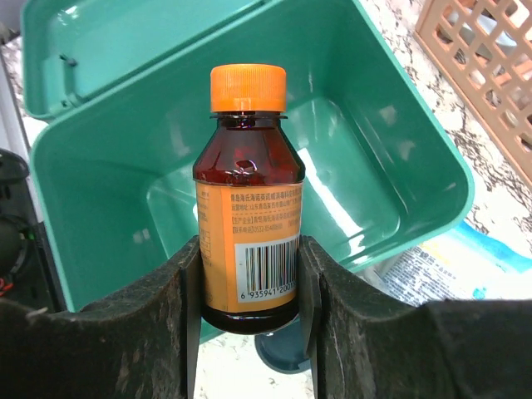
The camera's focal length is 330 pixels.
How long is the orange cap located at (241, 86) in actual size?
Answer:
~1 in
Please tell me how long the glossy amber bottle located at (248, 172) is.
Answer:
~4 in
